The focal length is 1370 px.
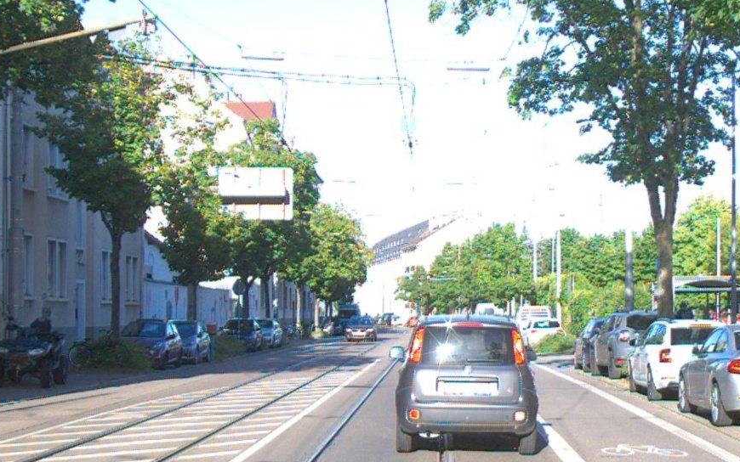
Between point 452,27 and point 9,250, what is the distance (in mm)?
16791

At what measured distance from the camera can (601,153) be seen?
29808 millimetres

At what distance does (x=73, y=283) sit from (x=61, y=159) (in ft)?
12.8

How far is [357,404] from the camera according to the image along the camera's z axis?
23743 mm

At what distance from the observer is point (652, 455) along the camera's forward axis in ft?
49.9

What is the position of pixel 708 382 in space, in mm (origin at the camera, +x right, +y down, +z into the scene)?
(5117, 2183, 20421)

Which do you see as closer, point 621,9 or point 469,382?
point 469,382

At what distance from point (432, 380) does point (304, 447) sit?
2.15 m

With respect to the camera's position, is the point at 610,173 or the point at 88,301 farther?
the point at 88,301

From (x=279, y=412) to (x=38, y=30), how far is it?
30.1 ft

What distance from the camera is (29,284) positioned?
135 ft

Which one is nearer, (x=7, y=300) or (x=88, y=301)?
(x=7, y=300)

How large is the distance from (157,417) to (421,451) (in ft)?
21.4

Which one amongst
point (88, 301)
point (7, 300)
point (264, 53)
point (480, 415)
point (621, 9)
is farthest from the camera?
point (88, 301)

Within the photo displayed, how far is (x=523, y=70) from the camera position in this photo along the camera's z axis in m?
28.6

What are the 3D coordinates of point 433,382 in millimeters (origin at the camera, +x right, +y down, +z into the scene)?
(676, 1550, 14672)

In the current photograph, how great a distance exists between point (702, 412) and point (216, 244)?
33.5m

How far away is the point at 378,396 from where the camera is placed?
26.1 m

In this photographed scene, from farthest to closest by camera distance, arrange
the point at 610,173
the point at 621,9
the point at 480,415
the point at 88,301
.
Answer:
the point at 88,301 > the point at 610,173 > the point at 621,9 > the point at 480,415

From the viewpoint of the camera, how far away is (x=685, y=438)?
56.7 feet

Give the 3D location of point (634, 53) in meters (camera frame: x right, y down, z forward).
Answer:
(6.10, -3.90, 31.59)

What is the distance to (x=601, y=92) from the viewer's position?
28904mm

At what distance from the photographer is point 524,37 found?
2759 centimetres
